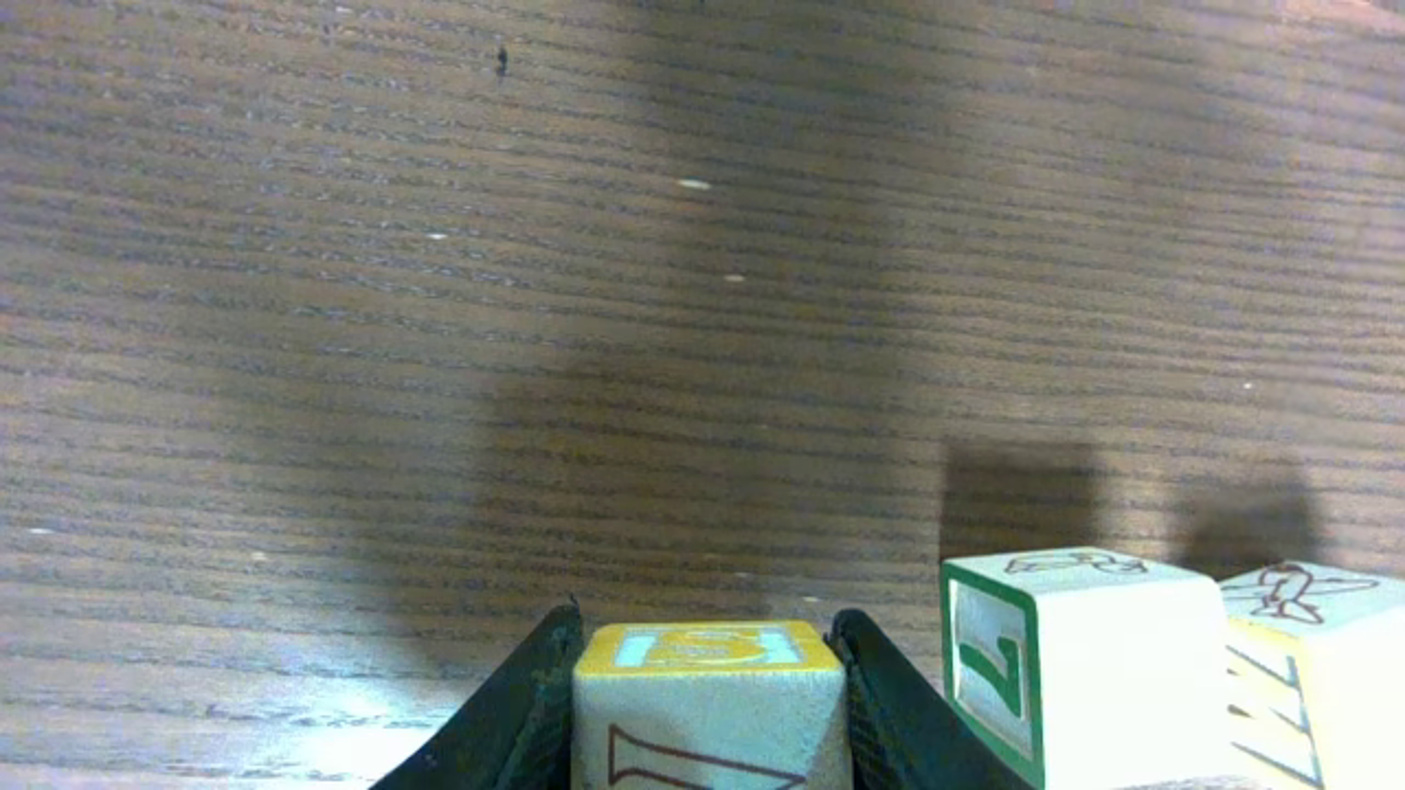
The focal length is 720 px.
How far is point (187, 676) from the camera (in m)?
0.110
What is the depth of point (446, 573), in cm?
11.7
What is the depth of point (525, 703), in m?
0.068
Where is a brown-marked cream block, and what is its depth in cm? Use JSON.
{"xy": [710, 698], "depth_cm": 7.4}
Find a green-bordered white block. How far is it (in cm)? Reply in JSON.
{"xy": [1081, 626], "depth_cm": 10.1}
